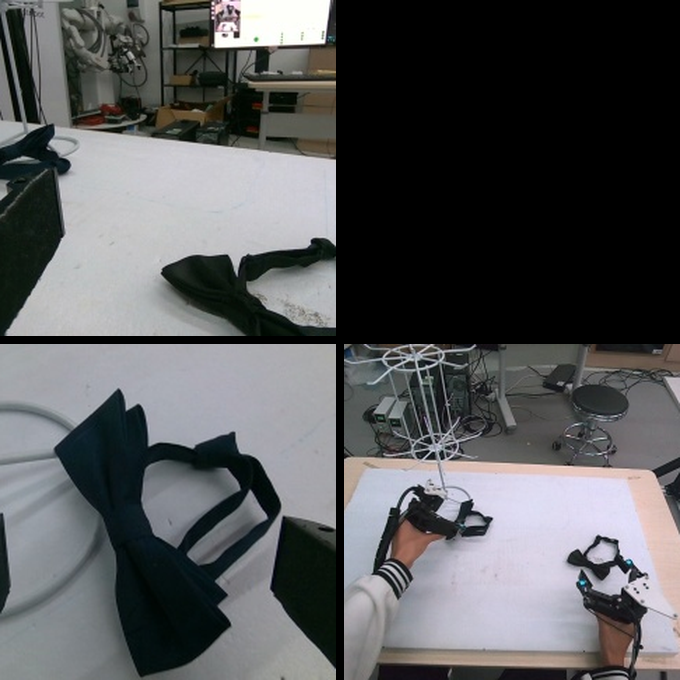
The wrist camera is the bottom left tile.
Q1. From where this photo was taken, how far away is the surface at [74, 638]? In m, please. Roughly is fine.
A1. 0.15 metres.

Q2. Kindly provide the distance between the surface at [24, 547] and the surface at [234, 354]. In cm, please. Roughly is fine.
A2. 19 centimetres.

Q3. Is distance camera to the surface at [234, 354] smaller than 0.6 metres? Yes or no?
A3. Yes.

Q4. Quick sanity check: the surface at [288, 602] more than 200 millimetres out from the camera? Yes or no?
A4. No.

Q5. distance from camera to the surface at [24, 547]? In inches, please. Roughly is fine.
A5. 7 inches.

